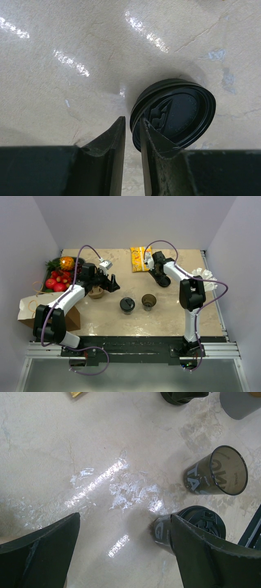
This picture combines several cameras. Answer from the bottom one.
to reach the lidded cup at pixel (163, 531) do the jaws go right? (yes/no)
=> yes
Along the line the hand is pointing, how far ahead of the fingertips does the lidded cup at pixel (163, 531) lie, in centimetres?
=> It's 3.7 cm.
